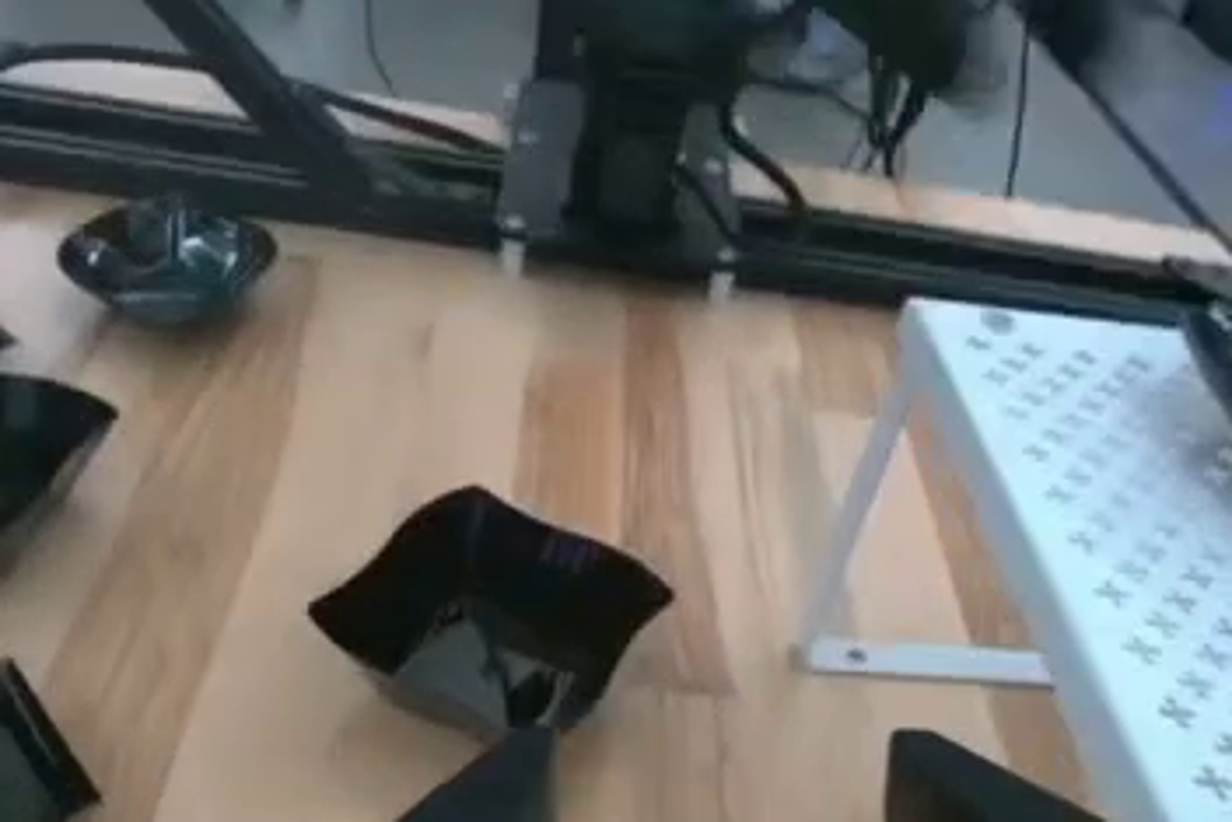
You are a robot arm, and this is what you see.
Q1. Which one is more distant from the lens: the black dish located at [495, 610] or the glossy black wavy-rimmed mini plate located at [169, 257]?
A1. glossy black wavy-rimmed mini plate

Q2. Give your best guess for how wide the black dish located at [495, 610] is. I need it in mm. Digits only.
A2. 84

Q3. Does the glossy black wavy-rimmed mini plate located at [169, 257] surpass 34 mm in width? Answer yes or no.
A3. Yes.

